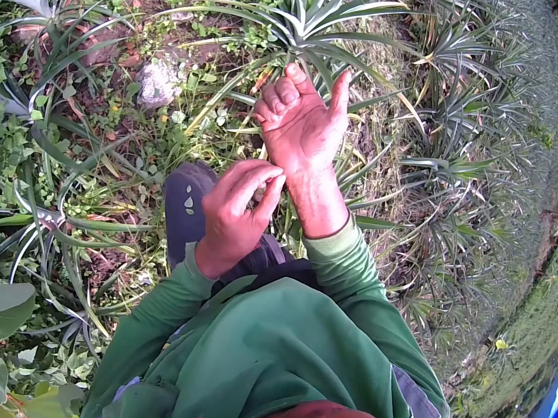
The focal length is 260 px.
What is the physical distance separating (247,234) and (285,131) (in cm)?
13.4

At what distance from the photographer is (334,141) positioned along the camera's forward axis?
279mm

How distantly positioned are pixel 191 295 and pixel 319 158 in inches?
10.03

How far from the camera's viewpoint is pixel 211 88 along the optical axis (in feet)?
3.16

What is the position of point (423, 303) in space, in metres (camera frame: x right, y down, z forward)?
(1.393, 0.879, 1.987)

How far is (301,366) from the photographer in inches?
8.22

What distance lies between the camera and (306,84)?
29.5cm

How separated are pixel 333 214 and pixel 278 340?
0.562 feet

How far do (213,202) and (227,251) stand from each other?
0.07 meters

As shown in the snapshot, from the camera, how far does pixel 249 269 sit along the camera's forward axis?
0.65 metres

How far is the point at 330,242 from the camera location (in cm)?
34.0

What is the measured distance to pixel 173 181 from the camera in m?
0.66

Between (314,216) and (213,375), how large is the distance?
222mm

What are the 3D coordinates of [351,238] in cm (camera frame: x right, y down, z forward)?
(10.2, 4.1, 34.3)

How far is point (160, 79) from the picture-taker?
0.80 m

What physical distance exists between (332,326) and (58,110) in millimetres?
1205

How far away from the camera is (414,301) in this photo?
74.14 inches

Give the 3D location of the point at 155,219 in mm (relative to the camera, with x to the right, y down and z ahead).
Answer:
(-442, 41, 838)
